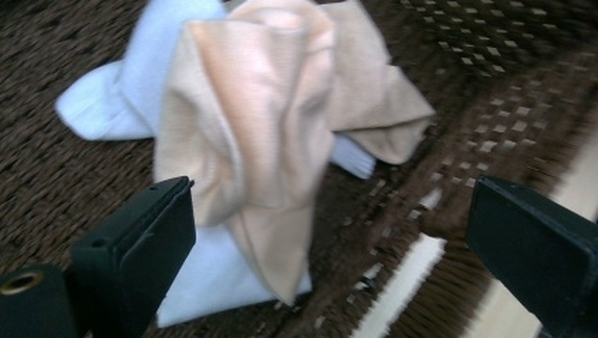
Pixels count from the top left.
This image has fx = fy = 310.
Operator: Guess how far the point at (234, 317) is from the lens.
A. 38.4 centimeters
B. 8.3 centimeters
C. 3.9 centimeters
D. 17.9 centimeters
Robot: D
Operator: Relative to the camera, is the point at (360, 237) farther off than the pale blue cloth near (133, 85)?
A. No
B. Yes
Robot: B
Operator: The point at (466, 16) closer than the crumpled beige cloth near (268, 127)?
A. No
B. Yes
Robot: A
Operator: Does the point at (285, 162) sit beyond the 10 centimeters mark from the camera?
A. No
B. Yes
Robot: B
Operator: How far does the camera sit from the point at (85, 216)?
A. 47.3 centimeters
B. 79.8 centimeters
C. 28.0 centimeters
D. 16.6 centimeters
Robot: D
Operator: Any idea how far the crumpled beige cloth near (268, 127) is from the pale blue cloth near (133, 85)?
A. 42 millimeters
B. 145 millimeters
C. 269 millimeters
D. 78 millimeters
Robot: D
